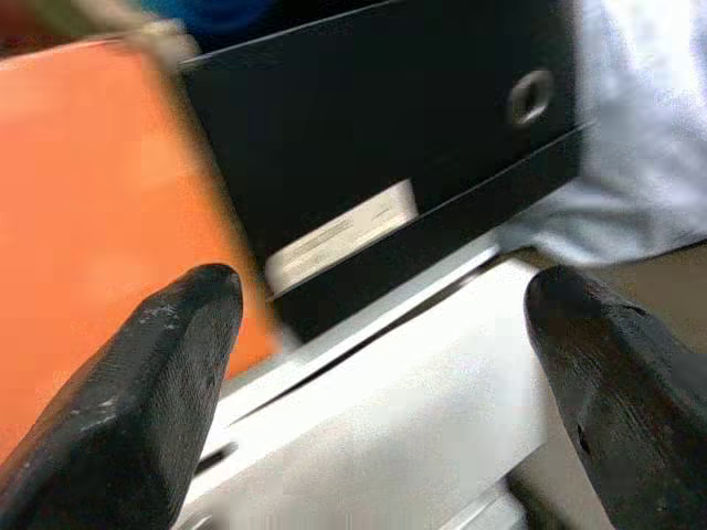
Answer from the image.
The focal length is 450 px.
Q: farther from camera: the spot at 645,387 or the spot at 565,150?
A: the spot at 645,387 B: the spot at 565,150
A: B
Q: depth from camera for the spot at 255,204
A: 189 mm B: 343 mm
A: A
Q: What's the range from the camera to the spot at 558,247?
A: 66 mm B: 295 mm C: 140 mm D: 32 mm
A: B
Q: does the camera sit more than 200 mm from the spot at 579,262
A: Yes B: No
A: A
